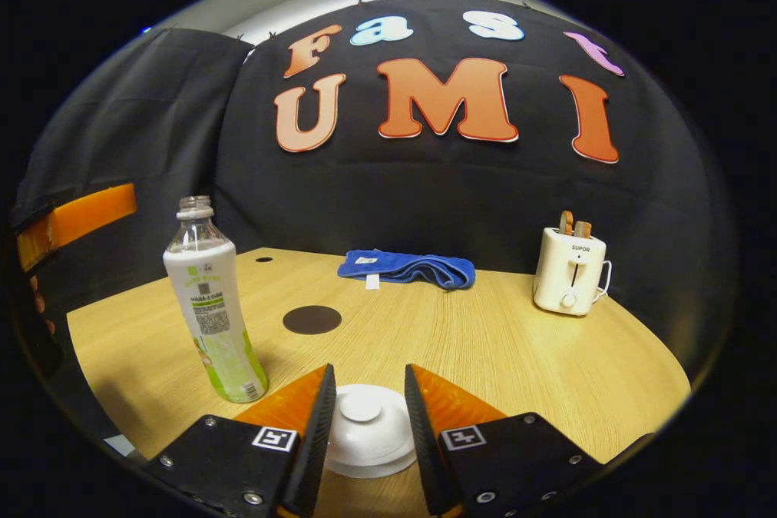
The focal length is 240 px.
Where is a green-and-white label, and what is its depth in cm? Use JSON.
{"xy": [211, 309], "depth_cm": 15.5}
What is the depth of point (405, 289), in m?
0.520
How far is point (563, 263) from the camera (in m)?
0.325
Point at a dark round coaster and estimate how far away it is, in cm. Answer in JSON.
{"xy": [312, 319], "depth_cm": 38.6}
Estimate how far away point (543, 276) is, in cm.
37.5
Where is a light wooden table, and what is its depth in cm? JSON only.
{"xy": [503, 347], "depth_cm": 28.3}
